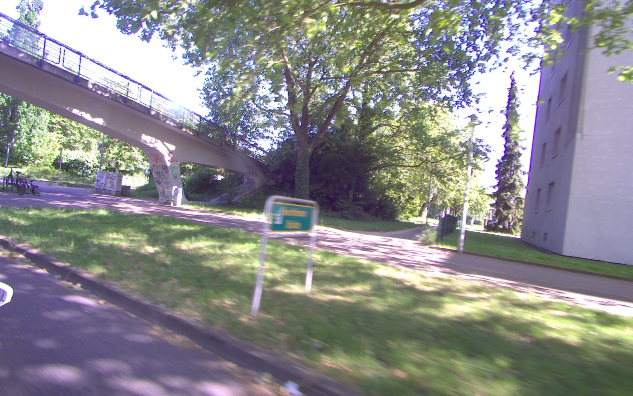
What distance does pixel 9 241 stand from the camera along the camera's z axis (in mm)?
6040

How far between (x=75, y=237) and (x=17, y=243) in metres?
0.87

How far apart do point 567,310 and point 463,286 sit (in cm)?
158

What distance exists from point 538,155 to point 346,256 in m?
20.8

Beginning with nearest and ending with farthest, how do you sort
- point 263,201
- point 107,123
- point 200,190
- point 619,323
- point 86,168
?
point 619,323, point 107,123, point 263,201, point 200,190, point 86,168

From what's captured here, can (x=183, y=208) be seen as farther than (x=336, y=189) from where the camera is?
No

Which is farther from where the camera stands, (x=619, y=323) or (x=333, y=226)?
(x=333, y=226)

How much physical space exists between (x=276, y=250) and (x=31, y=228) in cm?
540

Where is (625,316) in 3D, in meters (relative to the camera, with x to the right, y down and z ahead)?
(5.18, 1.78, 5.48)

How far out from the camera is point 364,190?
2656 cm

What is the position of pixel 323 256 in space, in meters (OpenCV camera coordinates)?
(0.14, 1.09, 7.46)

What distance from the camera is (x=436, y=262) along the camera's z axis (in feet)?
28.6

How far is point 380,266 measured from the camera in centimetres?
726

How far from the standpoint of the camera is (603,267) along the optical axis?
10.8 metres

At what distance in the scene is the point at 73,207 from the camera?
12.4m

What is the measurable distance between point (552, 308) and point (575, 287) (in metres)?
2.97

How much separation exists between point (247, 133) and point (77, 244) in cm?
2722

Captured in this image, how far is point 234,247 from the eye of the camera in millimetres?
7368

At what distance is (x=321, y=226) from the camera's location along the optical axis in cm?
1474

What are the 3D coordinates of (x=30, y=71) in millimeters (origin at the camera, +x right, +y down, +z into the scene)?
(-11259, -5108, 12761)

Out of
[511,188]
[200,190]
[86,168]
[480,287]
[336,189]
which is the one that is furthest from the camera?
[86,168]

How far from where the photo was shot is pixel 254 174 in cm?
2704

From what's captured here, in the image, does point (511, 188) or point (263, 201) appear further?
point (511, 188)
